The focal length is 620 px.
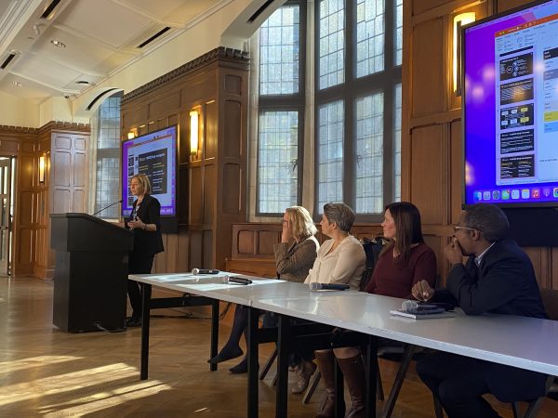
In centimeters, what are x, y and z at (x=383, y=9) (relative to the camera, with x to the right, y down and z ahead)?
(101, -193, 598)

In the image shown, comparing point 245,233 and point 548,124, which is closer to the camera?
point 548,124

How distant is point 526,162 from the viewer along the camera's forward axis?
2.98 meters

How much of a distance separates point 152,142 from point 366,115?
2.65 metres

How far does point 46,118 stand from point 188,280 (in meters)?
9.14

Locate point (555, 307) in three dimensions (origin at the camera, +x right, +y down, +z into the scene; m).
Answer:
(1.20, 0.43, 2.68)

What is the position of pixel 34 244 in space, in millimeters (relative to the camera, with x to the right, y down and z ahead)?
(-4720, 692, 11961)

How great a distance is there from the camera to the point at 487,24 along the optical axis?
3.19m

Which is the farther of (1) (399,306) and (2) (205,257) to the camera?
(2) (205,257)

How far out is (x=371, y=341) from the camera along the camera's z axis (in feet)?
8.63

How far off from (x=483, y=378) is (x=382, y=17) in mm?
4609

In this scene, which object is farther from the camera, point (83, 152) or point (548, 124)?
point (83, 152)

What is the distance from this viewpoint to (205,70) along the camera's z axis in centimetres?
669

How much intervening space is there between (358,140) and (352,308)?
419 centimetres

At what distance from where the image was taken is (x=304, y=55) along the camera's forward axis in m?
6.93

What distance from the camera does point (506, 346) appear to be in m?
1.64

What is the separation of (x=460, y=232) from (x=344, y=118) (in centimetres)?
424

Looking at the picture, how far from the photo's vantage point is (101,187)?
11.5m

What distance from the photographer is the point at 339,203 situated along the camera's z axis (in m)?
3.58

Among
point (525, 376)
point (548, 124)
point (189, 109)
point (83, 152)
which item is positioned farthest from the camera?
point (83, 152)

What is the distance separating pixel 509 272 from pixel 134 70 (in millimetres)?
7320

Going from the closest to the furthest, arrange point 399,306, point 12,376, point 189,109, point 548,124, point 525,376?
point 525,376
point 399,306
point 548,124
point 12,376
point 189,109

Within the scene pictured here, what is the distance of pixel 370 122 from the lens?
6191 millimetres
